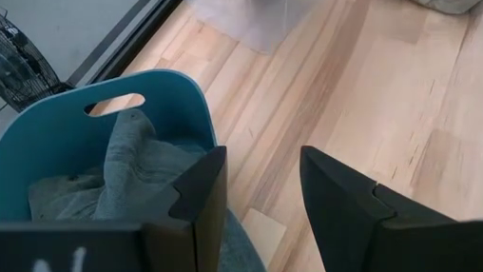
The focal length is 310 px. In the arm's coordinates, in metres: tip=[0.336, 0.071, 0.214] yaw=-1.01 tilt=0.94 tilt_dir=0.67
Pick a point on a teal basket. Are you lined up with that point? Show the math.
Teal basket: at (92, 139)
Going straight down, the gripper lands at: (284, 256)
Offset right in the picture ≈ -0.186 m
Offset up in the picture ≈ 0.106 m
Picture right, in the arm's axes = (cos(yaw), sin(yaw)) = (cos(-1.01), sin(-1.01)) = (0.532, -0.847)
Picture up, in the arm's axes = (-sin(yaw), cos(yaw)) = (0.847, 0.532)
Move = offset right * picture right + offset up * picture up = -0.186 * (0.532, -0.847) + 0.106 * (0.847, 0.532) = (-0.009, 0.214) m
Goal = tip + move = (0.336, 0.071) + (-0.009, 0.214) = (0.327, 0.285) m
Length of the move = sqrt((-0.009)^2 + 0.214^2) = 0.214 m
Lined up (within 0.02 m)? 0.214 >= 0.02, so no
